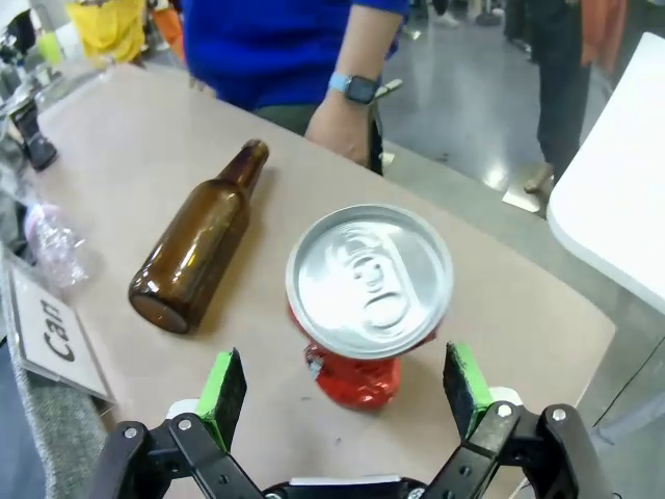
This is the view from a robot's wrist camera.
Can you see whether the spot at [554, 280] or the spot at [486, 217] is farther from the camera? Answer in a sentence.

Between the spot at [554, 280] and the spot at [486, 217], the object deeper in the scene is the spot at [486, 217].

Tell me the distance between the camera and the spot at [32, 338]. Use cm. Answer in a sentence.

In camera coordinates, the spot at [32, 338] has a depth of 18.0 cm.

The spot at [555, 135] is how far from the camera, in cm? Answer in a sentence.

The spot at [555, 135] has a depth from the camera of 116.0 cm.

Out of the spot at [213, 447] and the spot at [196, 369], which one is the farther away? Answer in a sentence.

Depth comparison of the spot at [213, 447] and the spot at [196, 369]: the farther is the spot at [196, 369].

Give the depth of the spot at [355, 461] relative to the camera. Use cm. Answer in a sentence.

The spot at [355, 461] appears at a camera distance of 18.5 cm.

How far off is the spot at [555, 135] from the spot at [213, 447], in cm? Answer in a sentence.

The distance separating the spot at [213, 447] and the spot at [555, 135] is roughly 145.2 cm.

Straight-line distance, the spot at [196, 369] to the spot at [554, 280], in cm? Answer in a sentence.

The Euclidean distance from the spot at [196, 369] to the spot at [554, 280] measures 25.7 cm.

